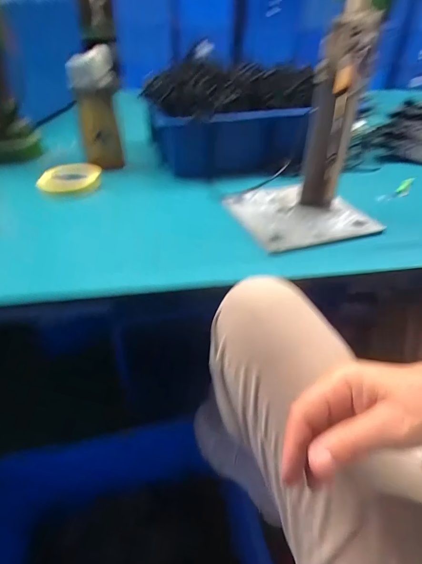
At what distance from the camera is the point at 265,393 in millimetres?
339

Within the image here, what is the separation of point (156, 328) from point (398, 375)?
505 mm

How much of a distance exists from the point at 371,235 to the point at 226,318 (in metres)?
0.286

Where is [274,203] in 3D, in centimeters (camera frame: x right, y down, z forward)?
(10.9, -13.5, 57.9)

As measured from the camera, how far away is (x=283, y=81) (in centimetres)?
74.1

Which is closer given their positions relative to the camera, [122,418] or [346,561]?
[346,561]

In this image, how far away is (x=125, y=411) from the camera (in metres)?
0.701

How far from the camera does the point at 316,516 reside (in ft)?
1.015

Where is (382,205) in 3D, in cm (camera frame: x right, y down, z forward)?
(30.0, -13.3, 58.7)

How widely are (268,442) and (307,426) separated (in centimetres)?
10.5

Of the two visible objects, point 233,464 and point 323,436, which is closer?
point 323,436

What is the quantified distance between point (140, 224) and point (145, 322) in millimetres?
198

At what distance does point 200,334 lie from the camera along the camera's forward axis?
2.244ft

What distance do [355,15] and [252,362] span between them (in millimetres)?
445

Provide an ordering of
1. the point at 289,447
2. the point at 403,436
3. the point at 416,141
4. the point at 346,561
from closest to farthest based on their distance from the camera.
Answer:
the point at 403,436 < the point at 289,447 < the point at 346,561 < the point at 416,141

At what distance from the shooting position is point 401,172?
70.0cm

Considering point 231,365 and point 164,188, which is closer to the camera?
point 231,365

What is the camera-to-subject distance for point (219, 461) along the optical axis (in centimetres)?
62.3

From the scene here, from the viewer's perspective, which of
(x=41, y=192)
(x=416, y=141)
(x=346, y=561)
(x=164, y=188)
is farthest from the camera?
(x=416, y=141)

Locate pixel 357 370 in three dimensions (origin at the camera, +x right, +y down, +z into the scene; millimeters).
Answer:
(110, 66, 253)

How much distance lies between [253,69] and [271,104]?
5.01 inches

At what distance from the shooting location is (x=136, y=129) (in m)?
0.854

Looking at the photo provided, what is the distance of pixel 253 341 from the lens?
349mm
